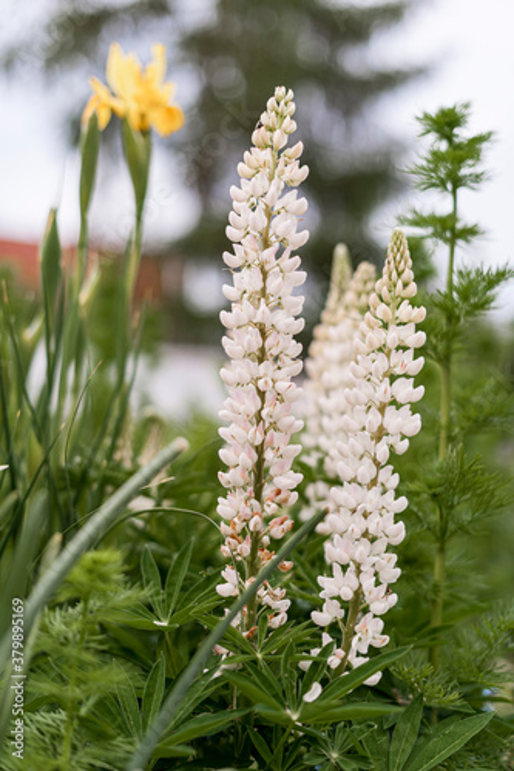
Prompt: how far apart the green flower stem seen at <440, 455> and the narrow green leaf seen at <51, 267>
1. 537 mm
2. 343 mm
3. 841 mm
4. 219 mm
Response: 2

Prompt: How far apart are the yellow iris flower seen at <136, 93> and the spot at pixel <238, 225> in real space, point to point?
1. 339 mm
2. 651 mm
Response: 1

Prompt: How far into the scene is the white lupine floret seen at <263, 356>, counting from the camera?
1. 328 mm
2. 682 mm
3. 473 mm
4. 982 mm
Response: 2

Prompt: If I'm looking through this camera, how far away is the narrow green leaf seen at <51, 267>?
1. 907 mm
2. 274 mm
3. 151 mm
4. 498 mm
Response: 1

Prompt: Estimate the distance between the camera and the yellow iris flower.
1. 251 mm
2. 619 mm
3. 972 mm
4. 394 mm
Response: 3

Prompt: If I'm looking through this camera, how far away is the yellow petal seen at <122, 71>?
1. 971 mm
2. 610 mm
3. 1546 mm
Response: 1

